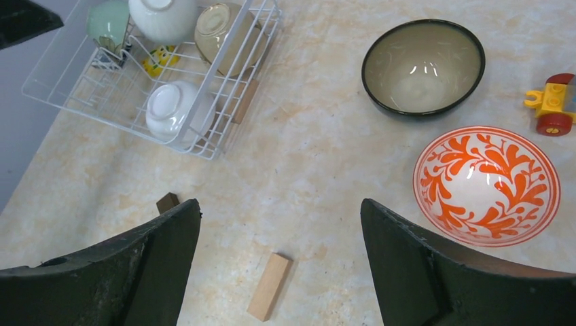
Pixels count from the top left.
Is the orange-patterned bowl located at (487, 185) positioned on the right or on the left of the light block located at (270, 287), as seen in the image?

right

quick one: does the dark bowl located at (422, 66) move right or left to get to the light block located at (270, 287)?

left

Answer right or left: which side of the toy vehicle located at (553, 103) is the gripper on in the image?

left

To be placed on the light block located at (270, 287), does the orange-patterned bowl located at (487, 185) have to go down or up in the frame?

down

